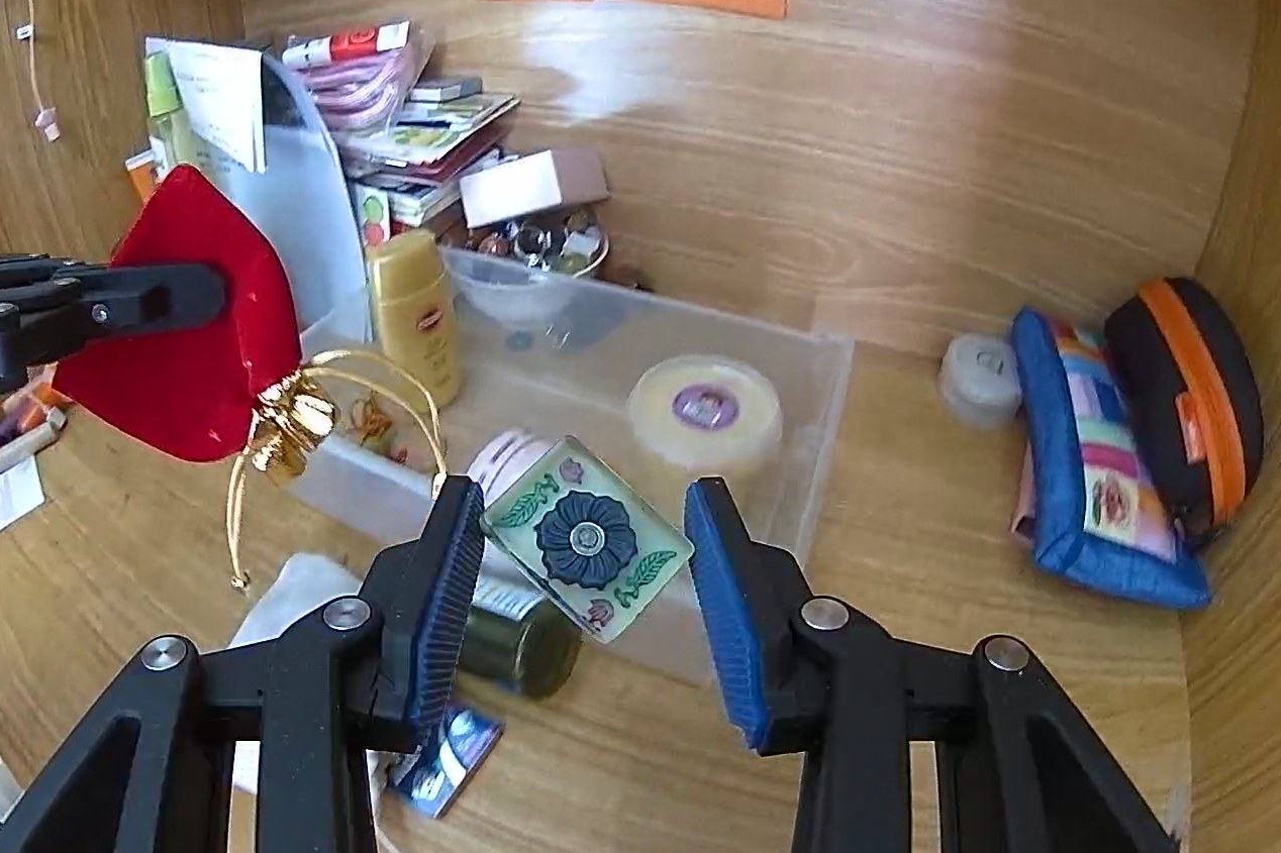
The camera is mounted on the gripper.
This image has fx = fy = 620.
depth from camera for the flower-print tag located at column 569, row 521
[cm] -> 11 cm
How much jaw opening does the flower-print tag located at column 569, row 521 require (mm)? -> 34 mm
